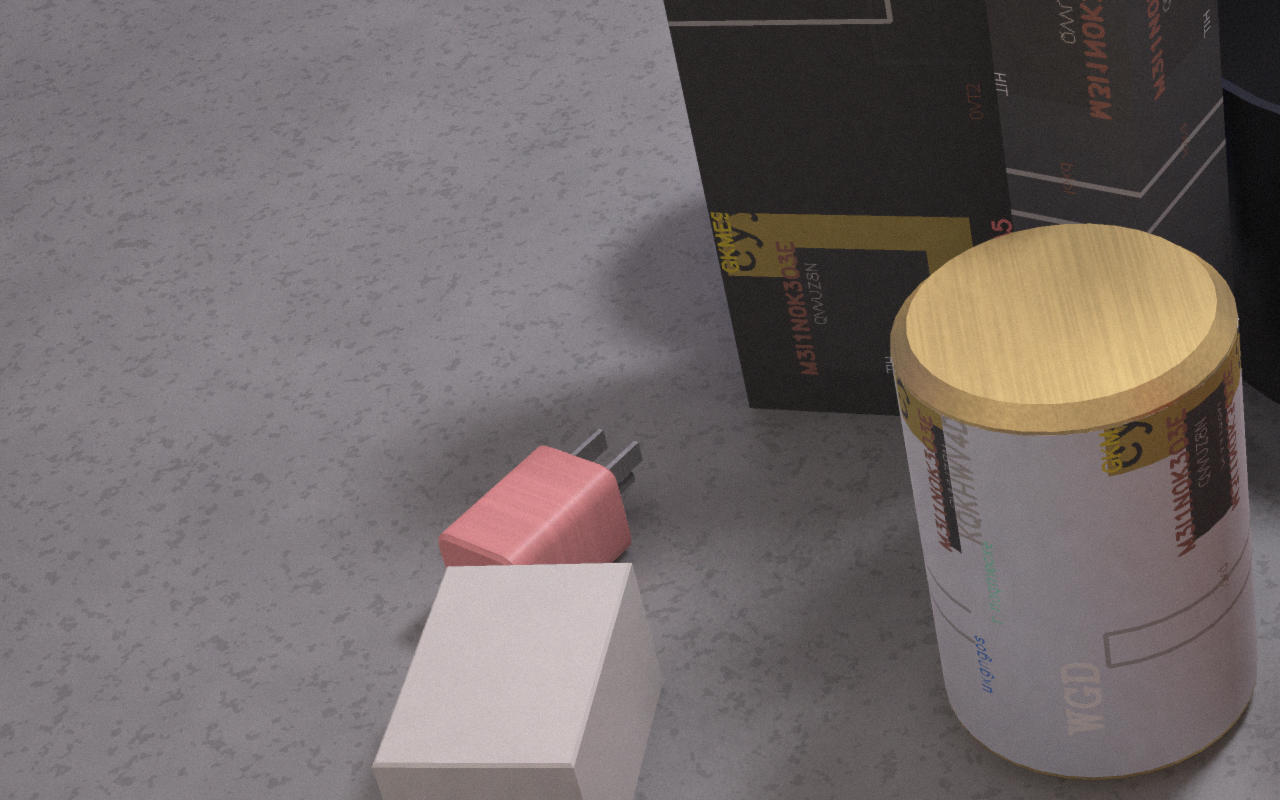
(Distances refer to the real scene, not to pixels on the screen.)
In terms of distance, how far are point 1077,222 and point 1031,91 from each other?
36mm

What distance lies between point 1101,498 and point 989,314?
48 mm

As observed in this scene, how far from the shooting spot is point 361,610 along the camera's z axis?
2.127 feet

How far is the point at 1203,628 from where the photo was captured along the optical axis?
523mm

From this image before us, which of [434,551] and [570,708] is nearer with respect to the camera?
[570,708]

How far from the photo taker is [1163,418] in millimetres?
484

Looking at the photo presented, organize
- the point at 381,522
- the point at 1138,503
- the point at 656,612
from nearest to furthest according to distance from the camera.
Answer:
the point at 1138,503 → the point at 656,612 → the point at 381,522

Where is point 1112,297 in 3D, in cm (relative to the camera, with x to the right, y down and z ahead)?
(10.1, -2.2, 50.8)

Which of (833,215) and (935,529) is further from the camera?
(833,215)

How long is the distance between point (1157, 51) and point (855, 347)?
145 mm

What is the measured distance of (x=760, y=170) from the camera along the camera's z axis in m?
0.632

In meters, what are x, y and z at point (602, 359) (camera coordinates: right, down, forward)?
(-0.011, -0.012, 0.721)

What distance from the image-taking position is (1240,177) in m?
0.607

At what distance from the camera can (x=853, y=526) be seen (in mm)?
636

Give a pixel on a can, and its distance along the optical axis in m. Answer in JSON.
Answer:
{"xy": [1082, 496], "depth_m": 0.492}

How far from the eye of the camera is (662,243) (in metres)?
0.767

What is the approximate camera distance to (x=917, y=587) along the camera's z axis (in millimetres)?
612

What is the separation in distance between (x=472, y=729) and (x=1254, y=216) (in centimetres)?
24.1
